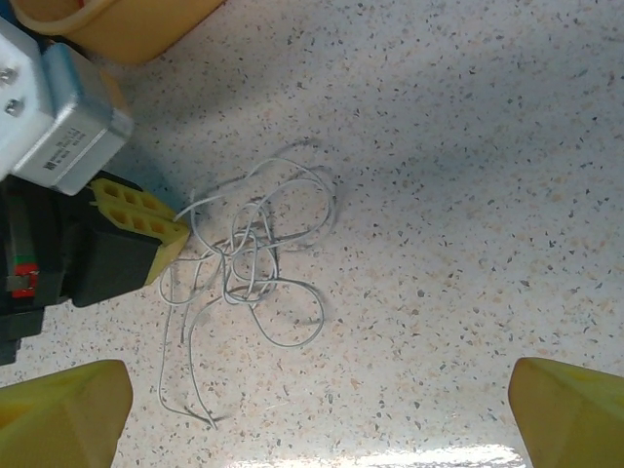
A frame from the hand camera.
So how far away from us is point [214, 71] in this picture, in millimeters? It's about 257 mm away.
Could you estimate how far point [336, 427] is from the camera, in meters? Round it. Point [336, 427] sits about 0.21 m away.
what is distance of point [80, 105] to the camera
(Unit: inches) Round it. That's 5 in.
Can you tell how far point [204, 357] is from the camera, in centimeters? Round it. Maybe 24 cm.
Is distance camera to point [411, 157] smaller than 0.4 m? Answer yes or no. yes
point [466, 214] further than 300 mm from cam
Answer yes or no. no
